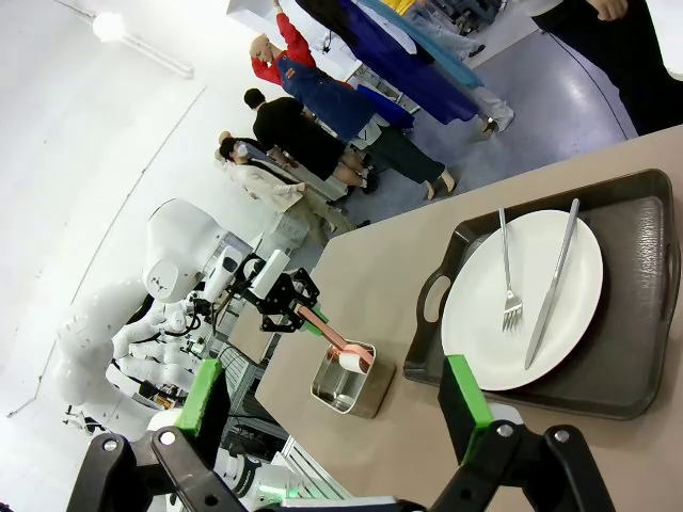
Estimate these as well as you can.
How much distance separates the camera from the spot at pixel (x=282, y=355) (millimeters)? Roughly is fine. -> 1143mm.
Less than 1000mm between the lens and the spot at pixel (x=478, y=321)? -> Yes.
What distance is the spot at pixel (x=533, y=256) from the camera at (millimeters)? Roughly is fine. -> I'd say 480mm.
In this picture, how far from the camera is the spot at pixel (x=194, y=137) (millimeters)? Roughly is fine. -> About 4723mm.
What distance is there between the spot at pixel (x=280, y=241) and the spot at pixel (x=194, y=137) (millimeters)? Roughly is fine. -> Looks like 1831mm.
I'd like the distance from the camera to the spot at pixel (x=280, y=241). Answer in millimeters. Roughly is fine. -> Roughly 4929mm from the viewpoint.
